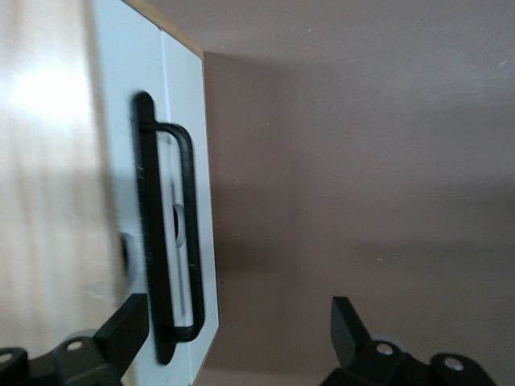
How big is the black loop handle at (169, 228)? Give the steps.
True span ≈ 15.6 cm
Edge pixels: (162, 123), (178, 341)
Apparent span = √((178 − 162)² + (341 − 123)²) = 219 px
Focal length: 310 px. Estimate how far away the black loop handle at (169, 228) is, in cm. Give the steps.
Depth = focal length × true span / apparent span = 310 × 15.6 / 219 = 22.1 cm
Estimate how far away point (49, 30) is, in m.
0.154
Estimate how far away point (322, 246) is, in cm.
37.4
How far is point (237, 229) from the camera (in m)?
0.384
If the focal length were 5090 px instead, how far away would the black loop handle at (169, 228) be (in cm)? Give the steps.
Depth = focal length × true span / apparent span = 5090 × 15.6 / 219 = 362.6 cm
